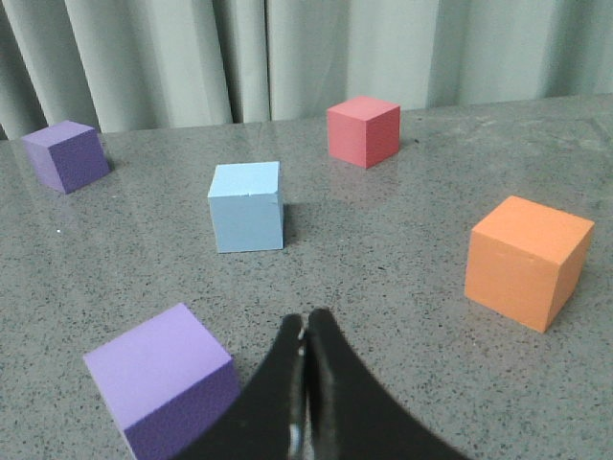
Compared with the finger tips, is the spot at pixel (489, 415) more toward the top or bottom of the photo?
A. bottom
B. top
A
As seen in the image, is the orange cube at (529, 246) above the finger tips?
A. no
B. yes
B
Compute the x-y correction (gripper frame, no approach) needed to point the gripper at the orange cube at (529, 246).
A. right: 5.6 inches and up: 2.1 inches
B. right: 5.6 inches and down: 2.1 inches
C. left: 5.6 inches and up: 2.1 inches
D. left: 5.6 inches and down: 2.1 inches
B
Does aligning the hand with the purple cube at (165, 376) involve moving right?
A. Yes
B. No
B
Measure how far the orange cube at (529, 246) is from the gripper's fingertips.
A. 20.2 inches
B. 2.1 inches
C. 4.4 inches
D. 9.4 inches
D
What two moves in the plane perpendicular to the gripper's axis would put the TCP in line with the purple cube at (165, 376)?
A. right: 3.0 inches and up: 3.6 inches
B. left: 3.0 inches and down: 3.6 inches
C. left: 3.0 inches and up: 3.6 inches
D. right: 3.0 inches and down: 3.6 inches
B
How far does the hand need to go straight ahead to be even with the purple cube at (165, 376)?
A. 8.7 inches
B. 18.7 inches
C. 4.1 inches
C
